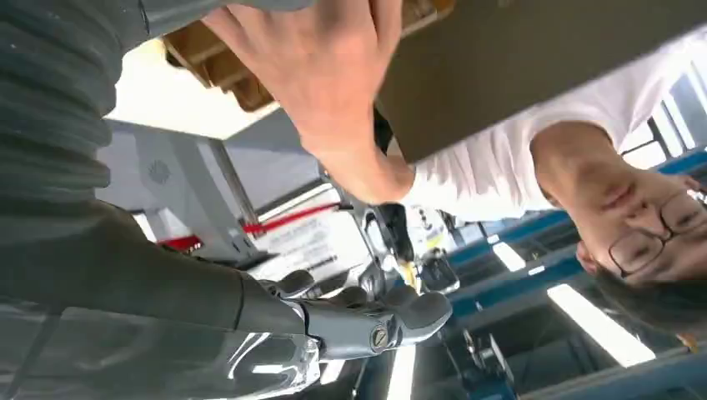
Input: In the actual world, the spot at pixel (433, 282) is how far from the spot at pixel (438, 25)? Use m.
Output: about 2.047 m
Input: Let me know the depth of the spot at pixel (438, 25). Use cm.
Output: about 37.6 cm
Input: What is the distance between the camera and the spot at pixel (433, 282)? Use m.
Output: about 2.262 m
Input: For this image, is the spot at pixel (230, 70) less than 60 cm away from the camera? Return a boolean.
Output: true
